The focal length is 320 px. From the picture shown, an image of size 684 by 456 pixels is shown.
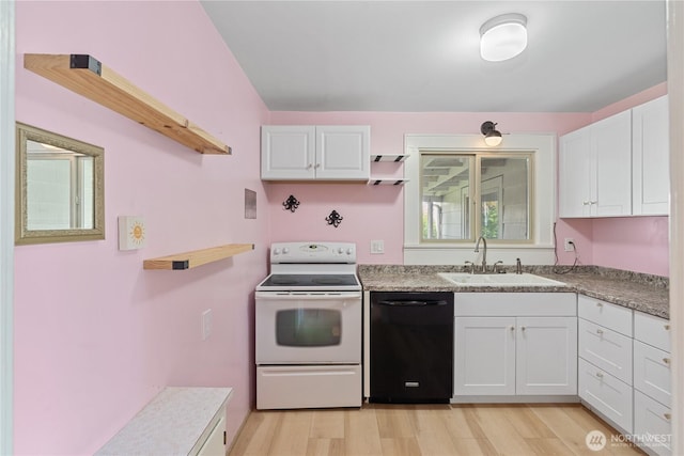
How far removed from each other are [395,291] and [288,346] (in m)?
0.85

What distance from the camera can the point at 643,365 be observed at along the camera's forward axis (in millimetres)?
1796

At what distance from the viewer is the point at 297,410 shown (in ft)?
7.55

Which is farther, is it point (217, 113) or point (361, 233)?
point (361, 233)

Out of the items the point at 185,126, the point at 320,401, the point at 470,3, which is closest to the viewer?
the point at 185,126

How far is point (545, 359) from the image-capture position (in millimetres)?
2318

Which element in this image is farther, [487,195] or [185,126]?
[487,195]

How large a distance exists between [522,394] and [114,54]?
294cm

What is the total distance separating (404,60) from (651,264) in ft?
7.60

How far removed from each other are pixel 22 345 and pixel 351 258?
90.9 inches

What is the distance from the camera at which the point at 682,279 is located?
434 millimetres

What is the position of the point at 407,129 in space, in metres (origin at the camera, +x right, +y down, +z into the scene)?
(0.60, -0.89, 2.95)

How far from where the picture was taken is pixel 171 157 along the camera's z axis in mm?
1266

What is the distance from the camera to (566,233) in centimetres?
294

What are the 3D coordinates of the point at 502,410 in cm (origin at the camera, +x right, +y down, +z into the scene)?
(114, 130, 231)

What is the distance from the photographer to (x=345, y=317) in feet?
7.43

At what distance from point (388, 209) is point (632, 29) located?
1.89 m

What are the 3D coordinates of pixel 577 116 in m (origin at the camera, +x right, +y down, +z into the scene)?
(2.12, -1.00, 2.93)

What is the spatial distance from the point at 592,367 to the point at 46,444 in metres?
2.79

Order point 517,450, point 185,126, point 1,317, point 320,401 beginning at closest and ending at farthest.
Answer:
point 1,317 → point 185,126 → point 517,450 → point 320,401

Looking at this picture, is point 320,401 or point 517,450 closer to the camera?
point 517,450

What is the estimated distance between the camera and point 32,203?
676 millimetres

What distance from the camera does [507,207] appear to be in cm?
306
